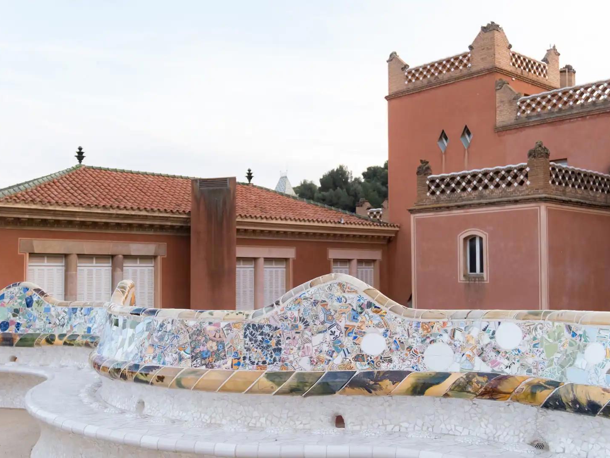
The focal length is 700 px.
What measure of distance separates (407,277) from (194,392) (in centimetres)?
1462

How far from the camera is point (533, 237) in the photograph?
523 inches

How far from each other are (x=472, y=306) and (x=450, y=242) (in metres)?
1.42

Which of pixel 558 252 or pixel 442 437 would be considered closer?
pixel 442 437

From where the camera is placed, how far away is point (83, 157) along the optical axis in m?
18.7

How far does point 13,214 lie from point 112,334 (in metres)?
7.40

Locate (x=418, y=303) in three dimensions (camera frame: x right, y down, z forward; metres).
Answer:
(2.50, 1.65, 15.43)

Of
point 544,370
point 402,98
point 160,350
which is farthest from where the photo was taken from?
point 402,98

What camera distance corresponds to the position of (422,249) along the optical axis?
15.2 m

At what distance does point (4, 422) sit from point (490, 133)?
12726 millimetres

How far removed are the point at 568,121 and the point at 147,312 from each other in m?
12.0

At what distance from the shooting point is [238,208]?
60.6 ft

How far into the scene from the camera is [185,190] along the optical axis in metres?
19.1

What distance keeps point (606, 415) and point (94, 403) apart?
5245 mm

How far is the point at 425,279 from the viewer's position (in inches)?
600

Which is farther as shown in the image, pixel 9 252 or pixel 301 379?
pixel 9 252

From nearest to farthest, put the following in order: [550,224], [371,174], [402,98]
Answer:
[550,224]
[402,98]
[371,174]

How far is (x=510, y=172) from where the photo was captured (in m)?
13.8

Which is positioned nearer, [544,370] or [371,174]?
[544,370]

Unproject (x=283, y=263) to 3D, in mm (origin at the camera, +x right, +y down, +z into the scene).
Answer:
(-569, 914, 18927)

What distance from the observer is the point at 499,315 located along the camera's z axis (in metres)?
5.85

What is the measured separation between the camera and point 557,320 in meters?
5.48

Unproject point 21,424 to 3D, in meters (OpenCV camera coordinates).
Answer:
(-3.76, 2.59, 9.56)
